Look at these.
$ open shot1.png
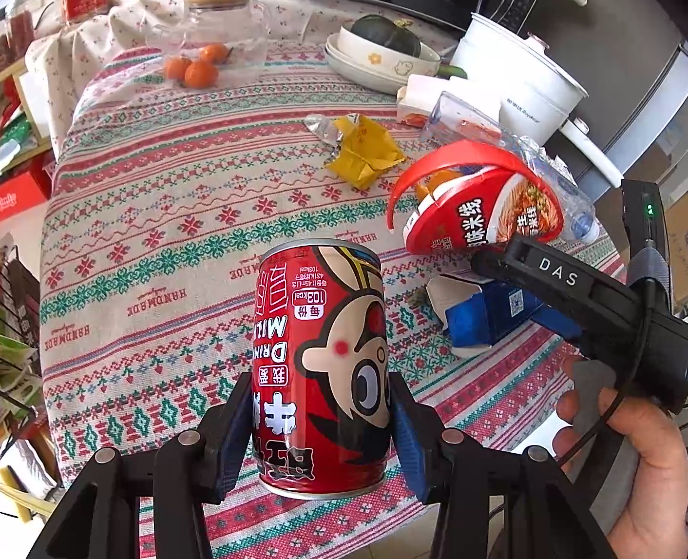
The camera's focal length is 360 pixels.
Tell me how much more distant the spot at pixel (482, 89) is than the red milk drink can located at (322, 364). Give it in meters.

0.200 m

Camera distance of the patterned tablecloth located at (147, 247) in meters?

0.172 m

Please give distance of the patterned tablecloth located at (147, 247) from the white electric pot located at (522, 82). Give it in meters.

0.498 m

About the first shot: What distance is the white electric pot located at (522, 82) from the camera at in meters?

0.308 m

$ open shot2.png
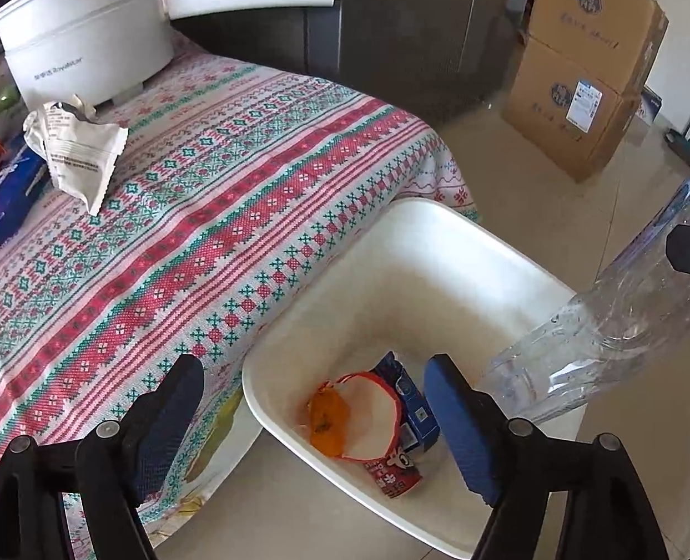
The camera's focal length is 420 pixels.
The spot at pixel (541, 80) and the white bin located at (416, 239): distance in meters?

0.819 m

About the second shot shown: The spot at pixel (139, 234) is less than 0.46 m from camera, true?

yes

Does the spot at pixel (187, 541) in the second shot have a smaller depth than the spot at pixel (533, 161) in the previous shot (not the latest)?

no

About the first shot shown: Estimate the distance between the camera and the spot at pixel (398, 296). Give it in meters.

0.207 m

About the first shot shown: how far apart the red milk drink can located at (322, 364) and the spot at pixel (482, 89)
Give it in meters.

0.368 m

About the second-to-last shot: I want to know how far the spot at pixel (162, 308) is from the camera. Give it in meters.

0.156 m

